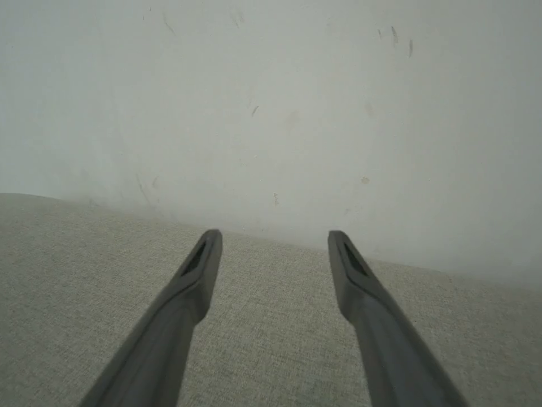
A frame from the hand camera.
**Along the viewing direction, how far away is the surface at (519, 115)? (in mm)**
approximately 270mm

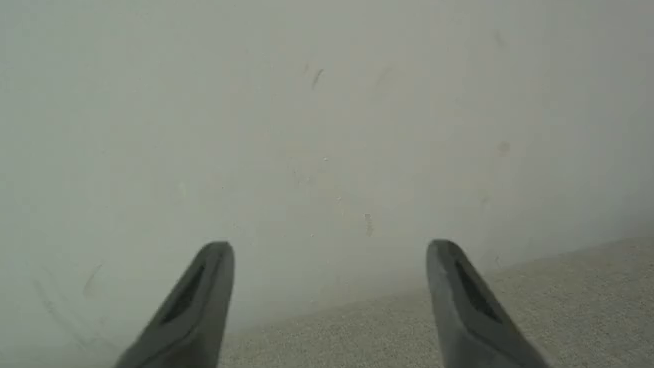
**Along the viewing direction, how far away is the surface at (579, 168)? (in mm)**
approximately 445mm

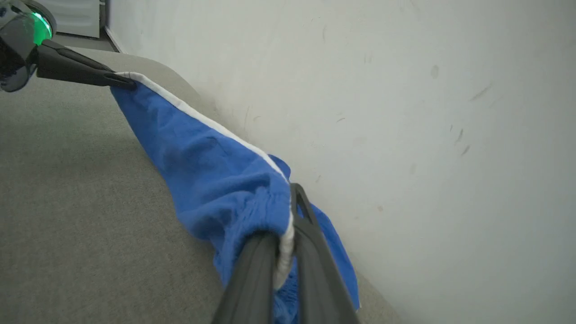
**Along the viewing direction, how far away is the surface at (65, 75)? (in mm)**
approximately 208mm

